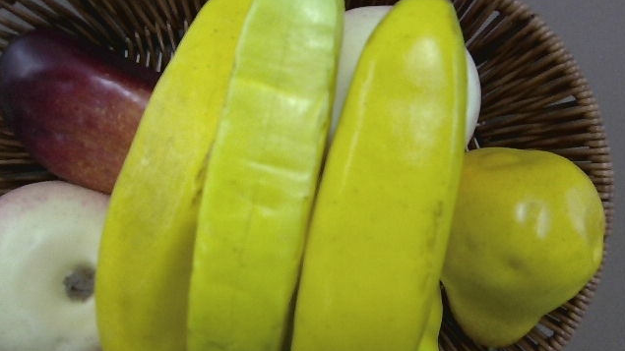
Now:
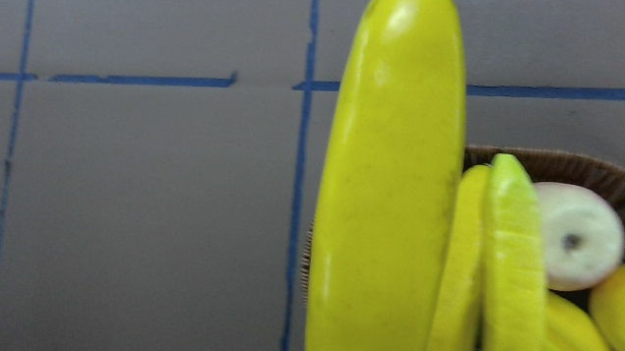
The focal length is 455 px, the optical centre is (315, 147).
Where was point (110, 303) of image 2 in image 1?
out of view
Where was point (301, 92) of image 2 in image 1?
out of view
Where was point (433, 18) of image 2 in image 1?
moved
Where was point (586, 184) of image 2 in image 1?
hidden
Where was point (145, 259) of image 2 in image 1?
out of view
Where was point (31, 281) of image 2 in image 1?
out of view
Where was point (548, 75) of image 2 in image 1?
out of view
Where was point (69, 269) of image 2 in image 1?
out of view
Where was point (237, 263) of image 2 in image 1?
out of view
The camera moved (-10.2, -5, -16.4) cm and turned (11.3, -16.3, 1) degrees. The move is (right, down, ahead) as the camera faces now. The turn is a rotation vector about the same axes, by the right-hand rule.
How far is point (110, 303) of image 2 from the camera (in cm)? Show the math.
Same point in image 1: out of view, so can't triangulate
Depth ≈ 51.4 cm
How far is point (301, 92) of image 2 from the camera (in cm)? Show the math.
Same point in image 1: out of view, so can't triangulate
Depth ≈ 47.0 cm
